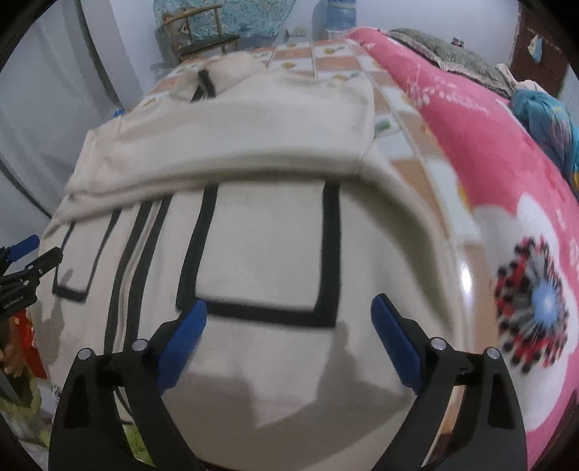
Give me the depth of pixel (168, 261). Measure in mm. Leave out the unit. 167
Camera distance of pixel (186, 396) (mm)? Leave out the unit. 118
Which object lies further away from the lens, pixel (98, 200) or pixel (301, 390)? pixel (98, 200)
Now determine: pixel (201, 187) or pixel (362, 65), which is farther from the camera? pixel (362, 65)
